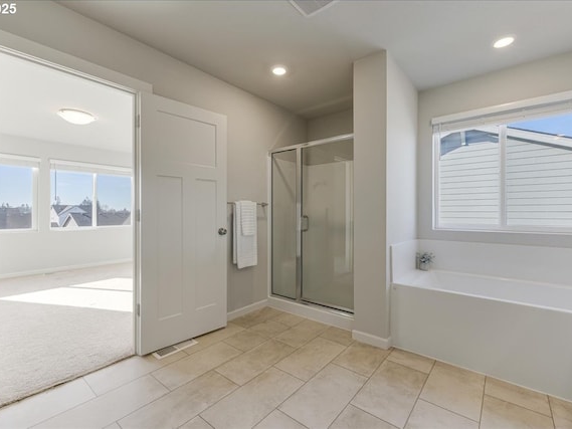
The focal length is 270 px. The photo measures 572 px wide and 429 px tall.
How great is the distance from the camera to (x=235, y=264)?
118 inches

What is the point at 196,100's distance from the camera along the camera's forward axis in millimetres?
2619

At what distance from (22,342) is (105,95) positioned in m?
2.64

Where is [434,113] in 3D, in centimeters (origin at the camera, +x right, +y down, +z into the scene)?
(162, -110, 289)

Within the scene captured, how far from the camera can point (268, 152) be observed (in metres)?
3.36

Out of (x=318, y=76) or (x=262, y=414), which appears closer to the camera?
(x=262, y=414)

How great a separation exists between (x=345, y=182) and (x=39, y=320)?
350 centimetres

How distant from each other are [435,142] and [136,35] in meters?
2.98

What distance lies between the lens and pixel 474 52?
88.8 inches

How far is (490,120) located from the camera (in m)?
2.60

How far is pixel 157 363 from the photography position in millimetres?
2073

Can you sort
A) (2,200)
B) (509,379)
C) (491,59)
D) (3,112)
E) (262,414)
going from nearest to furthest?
(262,414) < (509,379) < (491,59) < (3,112) < (2,200)

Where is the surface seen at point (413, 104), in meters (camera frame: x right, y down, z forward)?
(1.37, -1.17, 2.86)

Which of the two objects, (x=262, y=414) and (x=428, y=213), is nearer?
(x=262, y=414)

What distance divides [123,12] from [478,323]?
3335 millimetres

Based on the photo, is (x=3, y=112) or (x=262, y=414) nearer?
(x=262, y=414)

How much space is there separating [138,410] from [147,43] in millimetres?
2622

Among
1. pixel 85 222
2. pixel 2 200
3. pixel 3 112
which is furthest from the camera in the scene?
pixel 85 222

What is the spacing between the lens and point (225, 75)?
274 centimetres

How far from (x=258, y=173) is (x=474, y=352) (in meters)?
2.62

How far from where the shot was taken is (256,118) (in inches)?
127

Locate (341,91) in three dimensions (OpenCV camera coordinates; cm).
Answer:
(64, -141, 309)

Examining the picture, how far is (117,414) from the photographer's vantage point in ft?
5.08
